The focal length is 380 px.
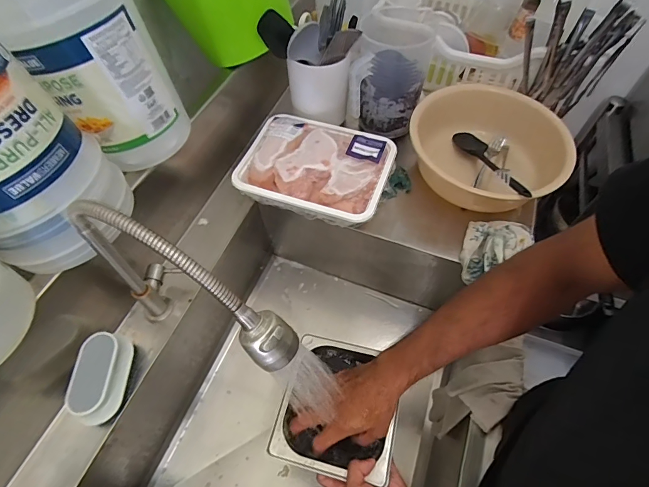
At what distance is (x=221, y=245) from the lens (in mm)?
678

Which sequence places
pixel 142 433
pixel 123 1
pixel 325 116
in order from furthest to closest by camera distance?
pixel 325 116, pixel 142 433, pixel 123 1

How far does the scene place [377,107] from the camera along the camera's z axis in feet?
2.290

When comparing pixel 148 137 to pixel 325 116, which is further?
pixel 325 116

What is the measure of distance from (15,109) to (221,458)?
0.592m

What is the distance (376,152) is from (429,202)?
0.426 feet

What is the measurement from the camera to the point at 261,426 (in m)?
0.670

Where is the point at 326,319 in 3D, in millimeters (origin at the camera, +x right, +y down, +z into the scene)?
(4, 159, 793)

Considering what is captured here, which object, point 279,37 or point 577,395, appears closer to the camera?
point 577,395

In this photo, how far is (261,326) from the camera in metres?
0.376

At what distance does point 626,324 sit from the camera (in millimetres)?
248

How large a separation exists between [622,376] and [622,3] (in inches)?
23.00

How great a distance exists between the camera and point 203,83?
31.55 inches

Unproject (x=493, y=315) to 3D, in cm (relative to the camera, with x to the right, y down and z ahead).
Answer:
(18.4, 7.9, 41.1)

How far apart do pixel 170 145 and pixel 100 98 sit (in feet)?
0.368

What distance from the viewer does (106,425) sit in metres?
0.504

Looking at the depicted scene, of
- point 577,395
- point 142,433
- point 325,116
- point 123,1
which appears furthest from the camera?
point 325,116

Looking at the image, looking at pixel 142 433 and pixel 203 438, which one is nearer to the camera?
pixel 142 433

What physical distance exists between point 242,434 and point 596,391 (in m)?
0.575

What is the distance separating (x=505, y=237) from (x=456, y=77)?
1.172 ft

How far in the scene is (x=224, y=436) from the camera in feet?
2.201

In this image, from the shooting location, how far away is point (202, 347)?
0.659 m

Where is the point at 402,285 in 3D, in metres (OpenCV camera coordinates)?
(0.157, 0.086, 0.762)
